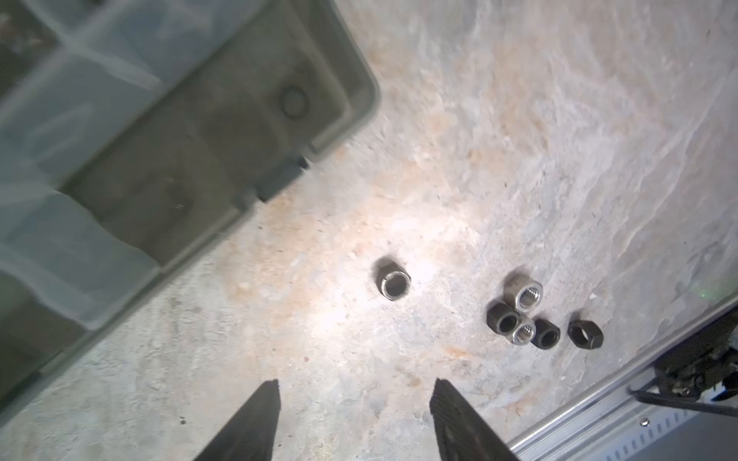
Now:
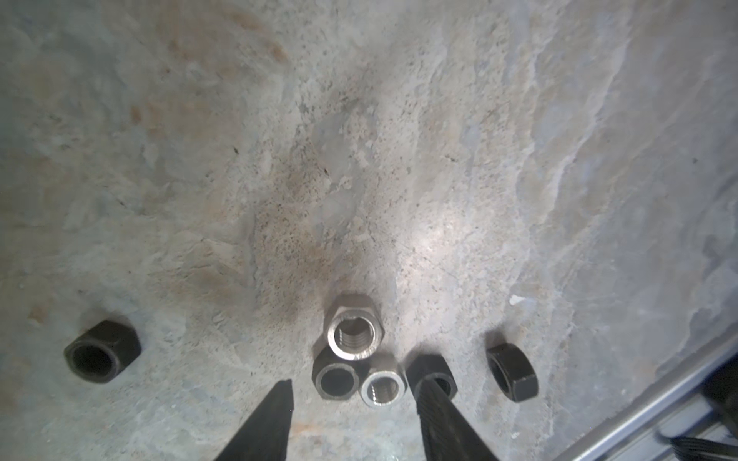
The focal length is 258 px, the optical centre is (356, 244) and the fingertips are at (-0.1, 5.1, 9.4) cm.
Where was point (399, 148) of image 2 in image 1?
[574, 204]
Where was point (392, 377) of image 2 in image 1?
[529, 327]
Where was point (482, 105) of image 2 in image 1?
[615, 193]
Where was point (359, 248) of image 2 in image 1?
[536, 251]
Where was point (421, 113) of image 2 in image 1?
[590, 189]
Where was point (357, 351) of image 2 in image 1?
[526, 308]
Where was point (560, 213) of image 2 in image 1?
[626, 254]
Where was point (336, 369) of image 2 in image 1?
[512, 316]
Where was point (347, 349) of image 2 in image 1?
[522, 306]
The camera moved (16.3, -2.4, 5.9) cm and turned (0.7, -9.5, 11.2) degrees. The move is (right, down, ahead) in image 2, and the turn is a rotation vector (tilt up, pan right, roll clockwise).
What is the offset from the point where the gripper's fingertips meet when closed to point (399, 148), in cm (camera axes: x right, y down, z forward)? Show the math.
In image 1: (574, 204)
Lens distortion: small
Without the rotation = (574, 204) rotated by (-0.7, 9.5, -11.2) degrees = (644, 147)
Shift in x = 644 - 399 = 245 px
Pixels from centre = 644 - 356 = 288 px
Depth = (focal length * move right - pixels from centre * move ahead) / shift = (258 * 16.3 - 288 * 5.9) / 245 = (4205.4 - 1699.2) / 245 = 2506.2 / 245 = 10.2 cm
Right of the camera: about 1.7 cm
Down from the camera: about -3.5 cm
From the fingertips = (right, down, depth) - fingertips = (1.7, -3.5, 10.2) - (-0.1, 5.1, 9.4) = (1.8, -8.6, 0.8) cm
Is that point where the fingertips would close? no
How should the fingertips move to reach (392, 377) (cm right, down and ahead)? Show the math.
In image 1: (529, 327)
Lens distortion: small
Without the rotation = (529, 327) rotated by (-0.7, 9.5, -11.2) degrees = (616, 298)
Shift in x = 616 - 392 = 224 px
Pixels from centre = 616 - 356 = 260 px
Depth = (focal length * move right - pixels from centre * move ahead) / shift = (258 * 16.3 - 260 * 5.9) / 224 = (4205.4 - 1534) / 224 = 2671.4 / 224 = 11.9 cm
Right of the camera: about 1.7 cm
Down from the camera: about 5.8 cm
From the fingertips = (right, down, depth) - fingertips = (1.7, 5.8, 11.9) - (-0.1, 5.1, 9.4) = (1.8, 0.7, 2.5) cm
Is that point where the fingertips would close? no
